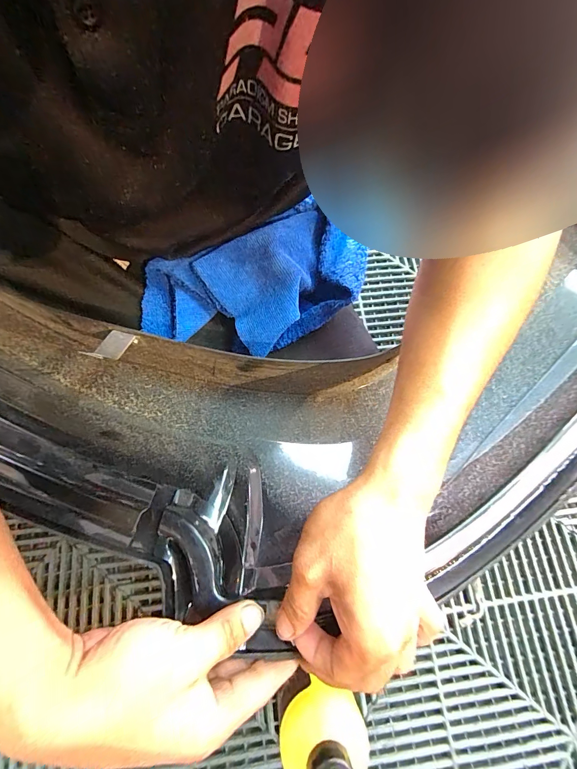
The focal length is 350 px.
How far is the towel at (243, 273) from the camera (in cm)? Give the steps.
Edge pixels: (148, 333), (362, 246)
Real size ≈ 23.3 cm
Size in pixels = √((362 − 148)² + (333 − 246)²) = 231 px
Distance from the camera = focal length × real size / size in pixels = 350 × 23.3 / 231 = 35.3 cm
